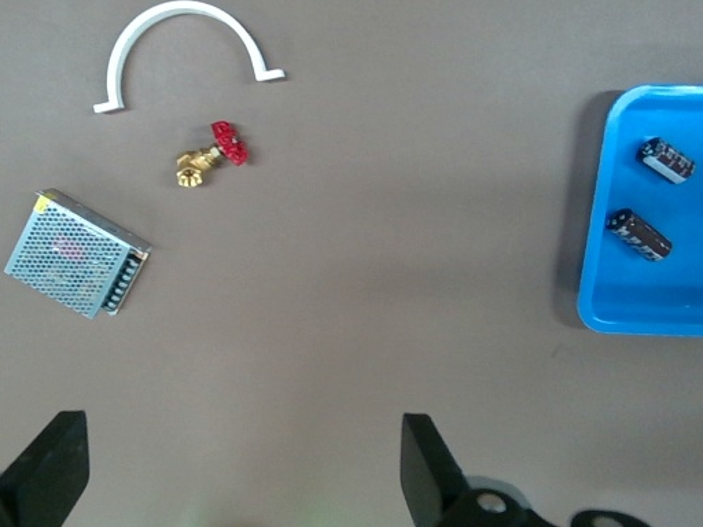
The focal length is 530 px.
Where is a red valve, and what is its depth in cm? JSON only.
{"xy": [228, 140], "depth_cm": 53.9}
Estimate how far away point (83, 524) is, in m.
0.692
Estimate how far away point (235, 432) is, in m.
0.656
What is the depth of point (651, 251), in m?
0.564
